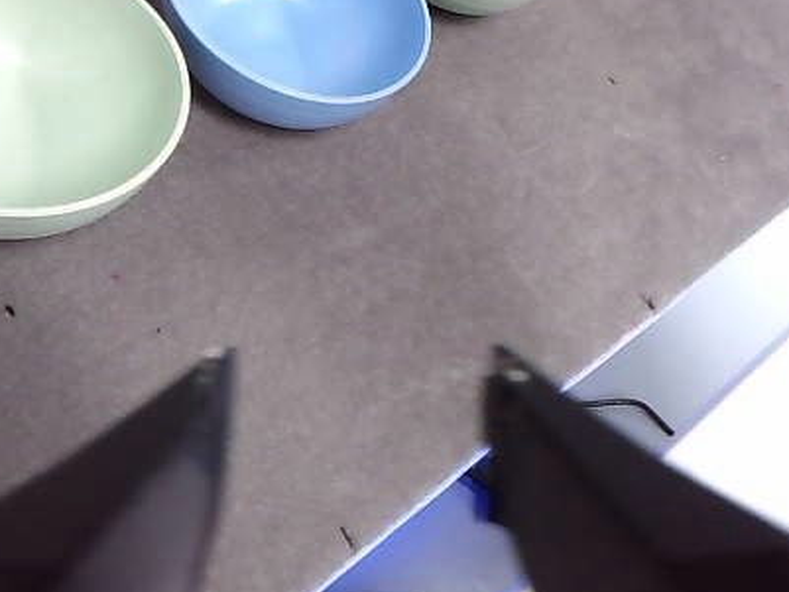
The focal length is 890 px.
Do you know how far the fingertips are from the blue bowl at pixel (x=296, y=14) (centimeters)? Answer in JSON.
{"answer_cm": 38.9}
